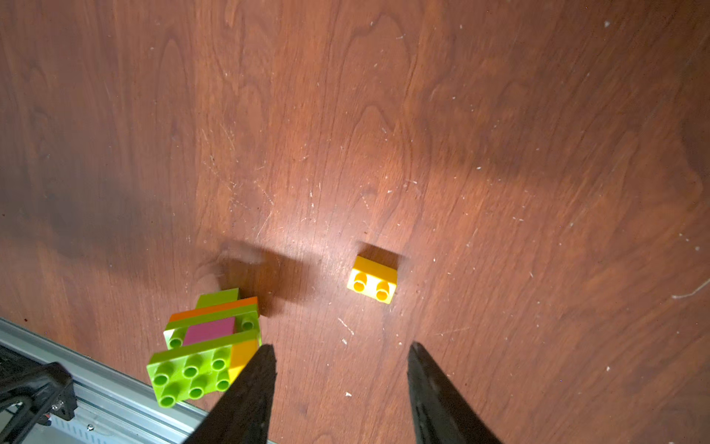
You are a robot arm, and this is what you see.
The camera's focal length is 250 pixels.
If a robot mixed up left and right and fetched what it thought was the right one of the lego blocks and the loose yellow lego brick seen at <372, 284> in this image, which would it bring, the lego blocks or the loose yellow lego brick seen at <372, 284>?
the lego blocks
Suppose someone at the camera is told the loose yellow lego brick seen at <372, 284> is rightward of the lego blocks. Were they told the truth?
yes
